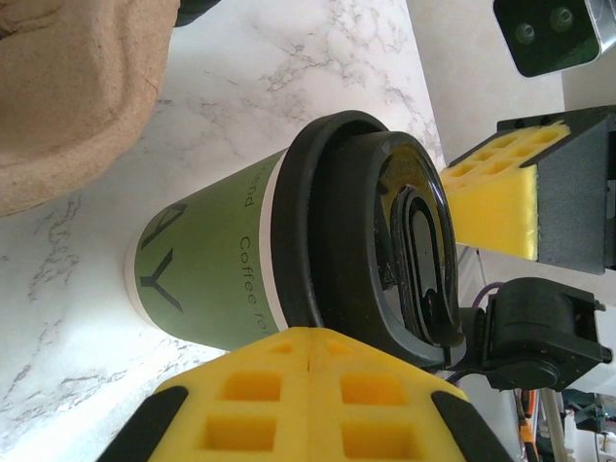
Question: How far is the spot at (357, 86) from where the picture was taken in centimeters? Reply in plain English.
Answer: Seen from the camera, the spot at (357, 86) lies at a depth of 36.8 cm.

Question: For this image, determine the depth of the spot at (64, 214). Measure in centimeters. Reply in plain English.
Answer: The image puts the spot at (64, 214) at a depth of 15.0 cm.

Question: The spot at (386, 30) is how far from the camera in centimeters? Reply in plain English.
Answer: Measured from the camera, the spot at (386, 30) is 44.7 cm away.

Question: The spot at (58, 372) is how far from the camera in centimeters? Reply in plain English.
Answer: In camera coordinates, the spot at (58, 372) has a depth of 14.1 cm.

